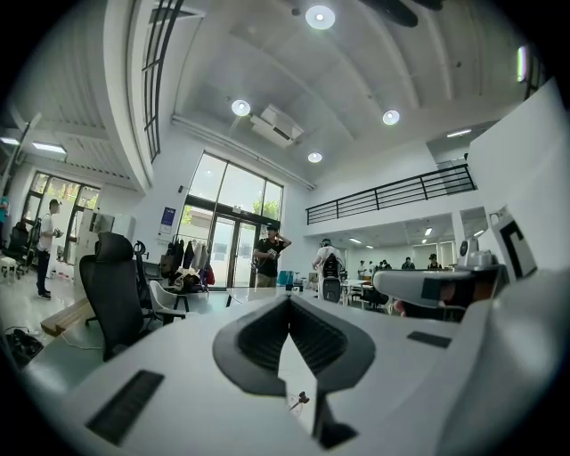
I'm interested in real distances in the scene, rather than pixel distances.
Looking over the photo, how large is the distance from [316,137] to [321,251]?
4.52 m

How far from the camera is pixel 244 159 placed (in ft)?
14.42

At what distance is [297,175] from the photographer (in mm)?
5459

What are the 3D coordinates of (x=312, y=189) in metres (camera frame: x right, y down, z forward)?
(1.243, -1.886, 6.148)

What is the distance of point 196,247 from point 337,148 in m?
6.11

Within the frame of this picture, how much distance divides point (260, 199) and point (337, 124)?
395.8 cm

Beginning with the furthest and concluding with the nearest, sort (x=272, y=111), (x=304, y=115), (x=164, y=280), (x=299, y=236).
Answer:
(x=299, y=236) → (x=304, y=115) → (x=272, y=111) → (x=164, y=280)

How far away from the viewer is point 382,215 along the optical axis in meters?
3.50

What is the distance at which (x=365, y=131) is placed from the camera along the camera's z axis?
12.751 feet

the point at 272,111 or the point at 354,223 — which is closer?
the point at 272,111

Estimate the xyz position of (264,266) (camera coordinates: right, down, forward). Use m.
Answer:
(-0.360, 0.651, 2.248)

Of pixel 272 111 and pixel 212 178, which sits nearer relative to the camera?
pixel 272 111

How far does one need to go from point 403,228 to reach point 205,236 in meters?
6.04

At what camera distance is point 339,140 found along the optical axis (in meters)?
4.53

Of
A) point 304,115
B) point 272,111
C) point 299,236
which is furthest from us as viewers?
point 299,236

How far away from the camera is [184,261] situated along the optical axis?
2.85 meters

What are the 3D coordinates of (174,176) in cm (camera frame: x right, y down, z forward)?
(-306.4, -143.7, 292.4)

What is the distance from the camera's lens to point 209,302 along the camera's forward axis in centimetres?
270.0

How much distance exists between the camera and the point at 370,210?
12.479 feet

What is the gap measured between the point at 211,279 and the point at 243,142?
4.52m

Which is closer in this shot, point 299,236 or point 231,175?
point 231,175

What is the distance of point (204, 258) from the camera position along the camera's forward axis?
3.05 meters

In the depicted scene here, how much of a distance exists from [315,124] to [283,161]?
6.407ft
